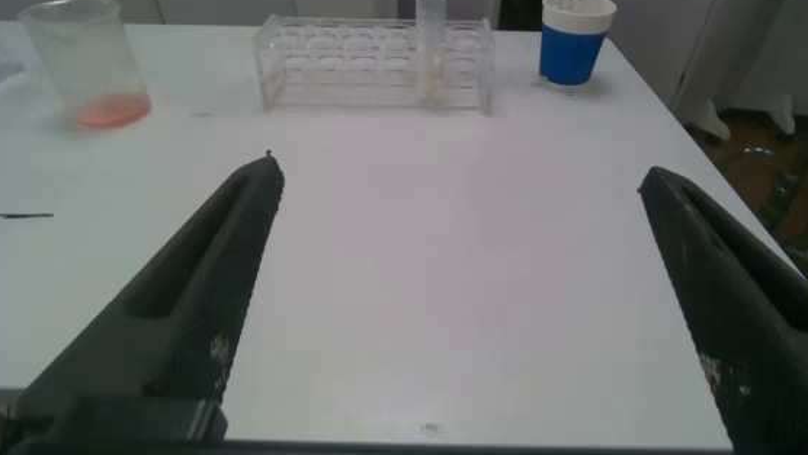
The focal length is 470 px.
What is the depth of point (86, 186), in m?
0.390
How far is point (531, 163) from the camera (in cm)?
42.7
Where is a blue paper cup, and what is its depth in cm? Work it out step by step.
Location: (576, 25)
Edge pixels: (542, 38), (601, 41)
Size in pixels = sqrt((601 - 542)**2 + (41 - 38)**2) = 59 px
Real size ~ 6.3 cm
Depth = focal length * real size / size in pixels = 470 * 6.3 / 59 = 50.2 cm
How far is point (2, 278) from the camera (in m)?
0.315
